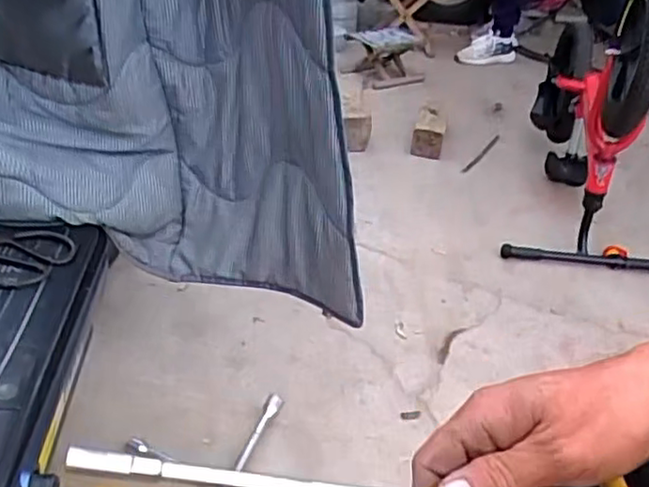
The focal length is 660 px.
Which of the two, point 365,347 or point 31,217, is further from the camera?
point 365,347

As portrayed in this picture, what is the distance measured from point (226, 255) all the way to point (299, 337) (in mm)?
315

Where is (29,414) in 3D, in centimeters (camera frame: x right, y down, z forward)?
(-28.5, 16.4, 63.2)

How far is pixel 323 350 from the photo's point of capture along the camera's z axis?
1.240m

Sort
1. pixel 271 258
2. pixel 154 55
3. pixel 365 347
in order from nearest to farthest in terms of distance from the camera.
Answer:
pixel 154 55 < pixel 271 258 < pixel 365 347

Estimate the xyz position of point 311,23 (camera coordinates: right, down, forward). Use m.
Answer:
(-0.014, -0.236, 0.715)

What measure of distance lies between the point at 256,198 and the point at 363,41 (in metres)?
1.522

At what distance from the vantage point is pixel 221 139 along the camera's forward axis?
924mm

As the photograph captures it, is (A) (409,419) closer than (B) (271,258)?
No

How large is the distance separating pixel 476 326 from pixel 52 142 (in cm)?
88.4

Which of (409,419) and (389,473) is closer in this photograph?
(389,473)

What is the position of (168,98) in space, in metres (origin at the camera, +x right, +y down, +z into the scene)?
(-0.209, -0.194, 0.888)

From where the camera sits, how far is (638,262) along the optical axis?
5.189 ft

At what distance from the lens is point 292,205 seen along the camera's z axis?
90.5cm

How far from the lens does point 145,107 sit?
34.24 inches

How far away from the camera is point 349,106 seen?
6.199 ft

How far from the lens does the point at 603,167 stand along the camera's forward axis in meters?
1.501

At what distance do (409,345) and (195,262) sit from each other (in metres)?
0.503

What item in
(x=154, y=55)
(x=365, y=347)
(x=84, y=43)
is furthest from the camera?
(x=365, y=347)

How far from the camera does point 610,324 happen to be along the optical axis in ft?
4.625

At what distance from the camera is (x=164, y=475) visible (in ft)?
0.972

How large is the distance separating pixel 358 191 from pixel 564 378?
1380 mm

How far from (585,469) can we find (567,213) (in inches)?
58.78
